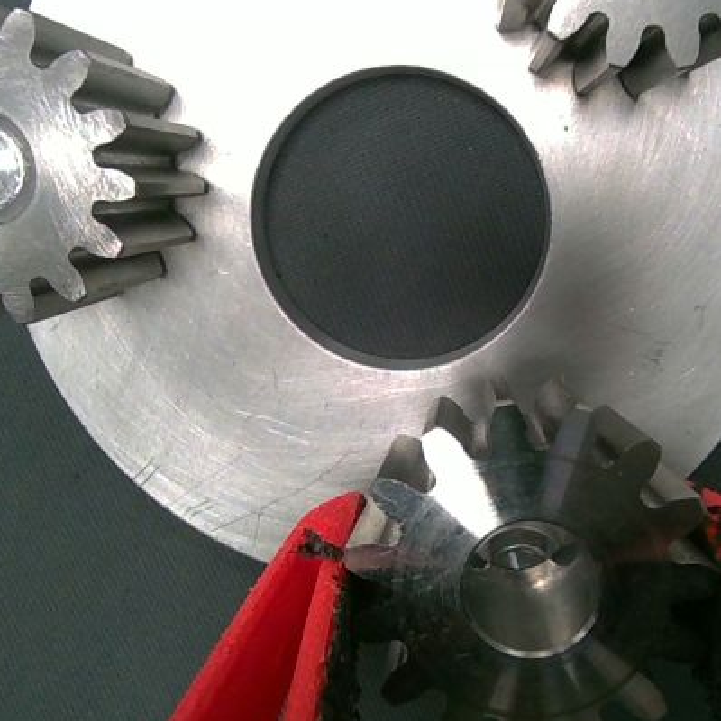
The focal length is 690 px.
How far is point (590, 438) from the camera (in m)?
0.079
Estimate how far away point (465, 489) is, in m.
0.076
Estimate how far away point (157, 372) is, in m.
0.123
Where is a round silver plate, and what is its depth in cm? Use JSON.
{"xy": [251, 4], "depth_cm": 11.1}
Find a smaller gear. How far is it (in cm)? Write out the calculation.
Location: (26, 175)
Opposite edges: (39, 17), (39, 318)
Span in pixels = 318 − 17 = 301 px
Physical span ≈ 3.9 cm
Distance = focal length × physical span ÷ span in pixels = 690 × 3.9 ÷ 301 = 8.9 cm
